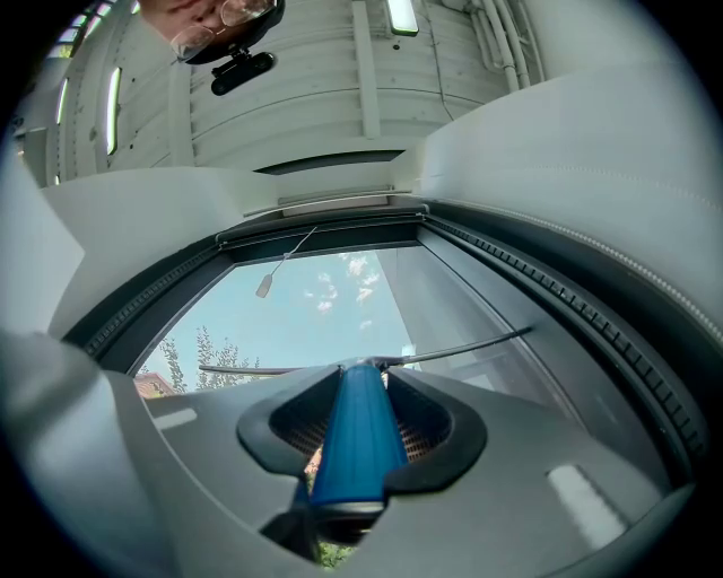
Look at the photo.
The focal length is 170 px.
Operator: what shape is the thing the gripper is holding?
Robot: a long, rounded tube
Operator: Camera distance of point x=349, y=218, in inches?
Robot: 18.2 inches
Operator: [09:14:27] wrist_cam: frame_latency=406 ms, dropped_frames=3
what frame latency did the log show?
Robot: the log shows a frame latency of 406 ms.
Operator: What distance separates the blue handle at x=356, y=435 from the camera, in inches?
Robot: 2.4 inches
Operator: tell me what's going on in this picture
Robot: a gripper holds a blue-handled tool with a long thin bar, like a squeegee, in front of a window with blue sky outside, and part of a person's face shows at the top.
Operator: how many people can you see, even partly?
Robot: there's one person, only partly in view.
